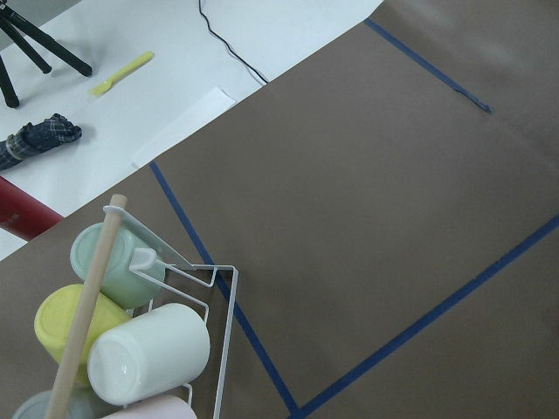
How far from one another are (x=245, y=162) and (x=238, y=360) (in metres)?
0.262

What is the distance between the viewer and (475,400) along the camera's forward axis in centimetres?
38.8

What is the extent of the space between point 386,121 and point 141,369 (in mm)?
422

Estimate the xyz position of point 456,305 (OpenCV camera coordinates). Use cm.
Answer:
(18.6, 9.8, 42.8)

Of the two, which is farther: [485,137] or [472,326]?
[485,137]

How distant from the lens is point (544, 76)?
52.6 centimetres

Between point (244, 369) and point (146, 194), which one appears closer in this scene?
point (244, 369)

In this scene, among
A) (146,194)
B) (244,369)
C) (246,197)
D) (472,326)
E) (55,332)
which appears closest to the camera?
(55,332)

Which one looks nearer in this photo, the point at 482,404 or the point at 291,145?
the point at 482,404

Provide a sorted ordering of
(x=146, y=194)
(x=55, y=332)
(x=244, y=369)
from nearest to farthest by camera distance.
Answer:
(x=55, y=332) < (x=244, y=369) < (x=146, y=194)

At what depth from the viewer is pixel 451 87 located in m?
0.550

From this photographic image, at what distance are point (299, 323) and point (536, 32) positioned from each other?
0.512 meters

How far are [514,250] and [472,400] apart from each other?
16.4 centimetres

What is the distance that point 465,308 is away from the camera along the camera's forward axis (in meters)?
0.425

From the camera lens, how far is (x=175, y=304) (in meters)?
0.390

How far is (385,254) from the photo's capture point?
469 millimetres

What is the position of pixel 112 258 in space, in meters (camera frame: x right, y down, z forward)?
(-0.157, 0.044, 0.380)

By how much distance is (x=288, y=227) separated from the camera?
1.680ft

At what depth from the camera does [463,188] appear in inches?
19.05

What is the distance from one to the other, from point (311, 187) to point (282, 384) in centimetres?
24.0

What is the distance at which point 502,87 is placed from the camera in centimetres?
53.2

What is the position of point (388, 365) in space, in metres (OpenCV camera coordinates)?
(0.111, 0.158, 0.418)

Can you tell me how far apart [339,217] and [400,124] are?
0.157 m
